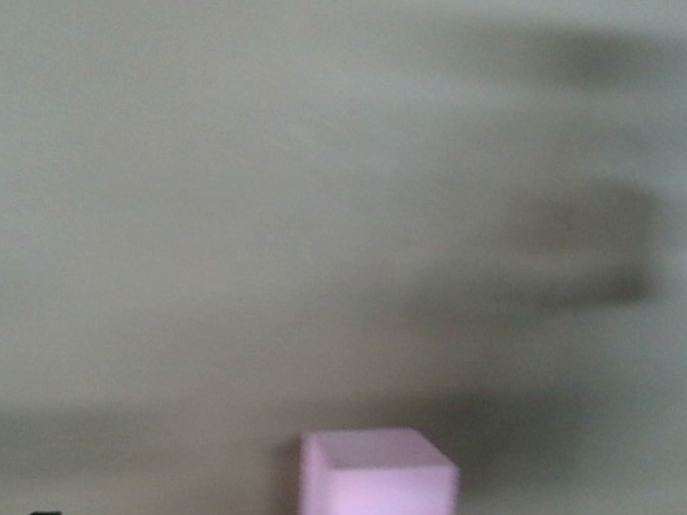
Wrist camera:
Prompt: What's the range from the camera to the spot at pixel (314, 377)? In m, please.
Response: I'd estimate 0.347 metres.

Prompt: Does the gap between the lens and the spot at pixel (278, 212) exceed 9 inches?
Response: yes

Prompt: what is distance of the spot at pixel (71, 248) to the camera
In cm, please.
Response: That's 31.1 centimetres.

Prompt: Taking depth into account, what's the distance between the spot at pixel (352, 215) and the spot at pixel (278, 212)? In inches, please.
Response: Somewhere around 1.6 inches.

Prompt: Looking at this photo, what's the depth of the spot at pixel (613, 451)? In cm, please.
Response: Estimated at 39.9 centimetres.

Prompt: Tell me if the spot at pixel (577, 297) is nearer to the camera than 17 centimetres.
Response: no

